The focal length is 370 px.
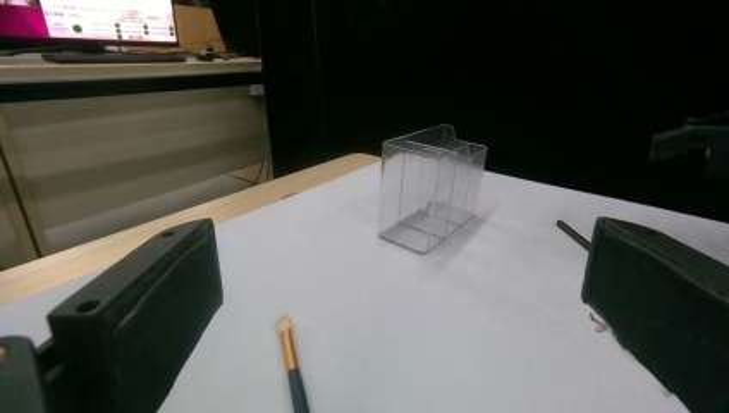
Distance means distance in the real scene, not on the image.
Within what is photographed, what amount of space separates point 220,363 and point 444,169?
23.4 cm

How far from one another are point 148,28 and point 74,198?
2.578 ft

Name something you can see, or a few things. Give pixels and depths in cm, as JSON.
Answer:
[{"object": "gold-banded brush", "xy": [291, 362], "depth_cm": 22.9}]

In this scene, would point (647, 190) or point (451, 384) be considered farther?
point (647, 190)

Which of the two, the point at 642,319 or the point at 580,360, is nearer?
the point at 642,319

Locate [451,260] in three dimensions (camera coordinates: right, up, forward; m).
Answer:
(0.082, -0.051, 0.355)

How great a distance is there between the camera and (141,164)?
1413 millimetres

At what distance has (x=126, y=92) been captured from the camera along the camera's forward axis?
94.5 cm

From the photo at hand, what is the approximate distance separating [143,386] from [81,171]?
4.997 ft

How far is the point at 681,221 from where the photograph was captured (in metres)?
0.459

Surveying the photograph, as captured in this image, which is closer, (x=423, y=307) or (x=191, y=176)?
(x=423, y=307)

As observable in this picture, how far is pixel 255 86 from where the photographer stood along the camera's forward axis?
169.9 cm

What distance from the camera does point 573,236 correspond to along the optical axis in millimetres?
406

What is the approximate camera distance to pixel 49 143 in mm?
1169

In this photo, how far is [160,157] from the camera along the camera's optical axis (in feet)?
4.791

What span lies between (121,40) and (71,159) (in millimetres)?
573

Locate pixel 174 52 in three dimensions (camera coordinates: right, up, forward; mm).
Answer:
(-889, 720, 1729)

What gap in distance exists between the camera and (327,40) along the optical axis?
1.194 metres
